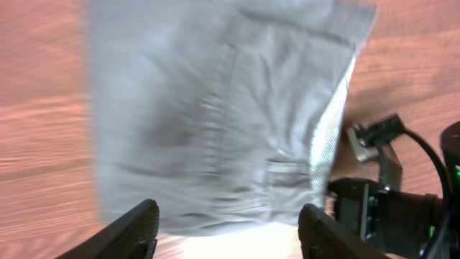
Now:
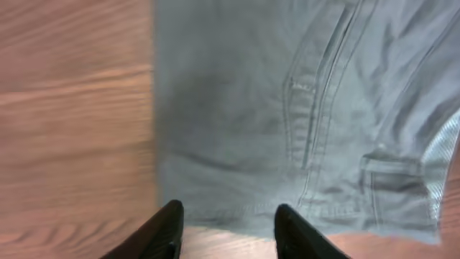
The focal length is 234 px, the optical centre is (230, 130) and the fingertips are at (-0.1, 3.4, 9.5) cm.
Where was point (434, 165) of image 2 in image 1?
[320, 165]
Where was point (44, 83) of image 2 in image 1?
out of view
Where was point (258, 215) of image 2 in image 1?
[184, 215]
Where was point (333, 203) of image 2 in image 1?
[243, 200]
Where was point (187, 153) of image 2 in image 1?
[121, 165]
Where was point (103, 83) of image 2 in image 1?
[48, 109]
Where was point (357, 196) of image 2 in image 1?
[263, 193]
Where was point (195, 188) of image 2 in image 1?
[132, 195]
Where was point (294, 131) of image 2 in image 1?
[205, 142]
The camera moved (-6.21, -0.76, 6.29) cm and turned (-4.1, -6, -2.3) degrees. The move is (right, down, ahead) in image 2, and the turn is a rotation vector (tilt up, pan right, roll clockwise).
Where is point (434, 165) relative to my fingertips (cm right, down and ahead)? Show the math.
Match in image 1: (320, 165)
Lens distortion: small
With the camera's turn undone = (320, 165) rotated by (4.1, 6, 2.3) degrees = (347, 153)
Disparity in x = 347 - 434 = -87 px
Pixels from centre = 347 - 230 = 117 px
Depth = (focal length * move right - pixels from centre * move ahead) / disparity = (234 * (-6.21) - 117 * 6.29) / (-87) = (-1453.14 - 735.93) / (-87) = -2189.07 / (-87) = 25.2 cm
Right of the camera: about 22.2 cm
Down from the camera: about 3.9 cm
Offset = (right, down, depth) - fingertips = (22.2, 3.9, 25.2) - (-0.1, 3.4, 9.5) = (22.3, 0.5, 15.7) cm
Between the fingers? no
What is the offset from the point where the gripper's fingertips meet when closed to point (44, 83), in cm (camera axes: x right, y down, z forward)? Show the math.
Match in image 1: out of view, so can't triangulate
Depth by eye: about 21.8 cm
Right of the camera: about -17.6 cm
Down from the camera: about -4.4 cm
Offset = (right, down, depth) - fingertips = (-17.6, -4.4, 21.8) - (-0.1, 3.4, 9.5) = (-17.5, -7.8, 12.3) cm
Between the fingers? no
